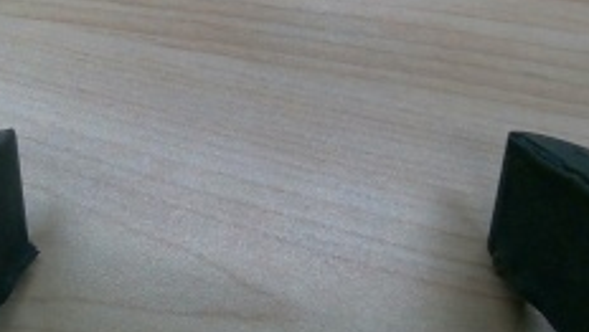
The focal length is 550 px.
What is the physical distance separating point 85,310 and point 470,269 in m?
0.069

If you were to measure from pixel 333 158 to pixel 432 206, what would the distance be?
0.020m

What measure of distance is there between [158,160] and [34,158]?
0.025 meters

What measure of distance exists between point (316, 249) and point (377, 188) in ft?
0.057

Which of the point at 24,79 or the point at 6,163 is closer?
the point at 6,163

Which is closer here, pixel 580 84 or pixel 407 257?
pixel 407 257

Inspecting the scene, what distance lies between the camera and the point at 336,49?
12.2 centimetres

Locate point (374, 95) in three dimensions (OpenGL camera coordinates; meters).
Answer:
(0.016, 0.015, -0.118)

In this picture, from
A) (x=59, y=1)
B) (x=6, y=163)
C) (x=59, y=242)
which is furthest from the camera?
(x=59, y=1)

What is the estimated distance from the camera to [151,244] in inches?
3.91

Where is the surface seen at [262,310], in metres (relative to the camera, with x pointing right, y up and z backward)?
(-0.006, -0.025, -0.098)

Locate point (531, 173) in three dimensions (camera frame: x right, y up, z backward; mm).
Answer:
(33, -1, -84)

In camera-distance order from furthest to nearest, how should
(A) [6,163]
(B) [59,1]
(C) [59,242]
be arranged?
(B) [59,1] → (C) [59,242] → (A) [6,163]

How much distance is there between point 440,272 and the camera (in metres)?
0.105

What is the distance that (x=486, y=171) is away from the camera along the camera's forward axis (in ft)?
0.379

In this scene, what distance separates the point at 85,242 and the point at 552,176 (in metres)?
0.076

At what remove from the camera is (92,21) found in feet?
0.384

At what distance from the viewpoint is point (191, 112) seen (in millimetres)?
111

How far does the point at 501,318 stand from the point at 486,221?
0.017m

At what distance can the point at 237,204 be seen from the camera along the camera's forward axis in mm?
105

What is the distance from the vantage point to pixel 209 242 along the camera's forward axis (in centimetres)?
10.1

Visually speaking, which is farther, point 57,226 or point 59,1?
point 59,1

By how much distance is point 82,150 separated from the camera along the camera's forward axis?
0.105 metres
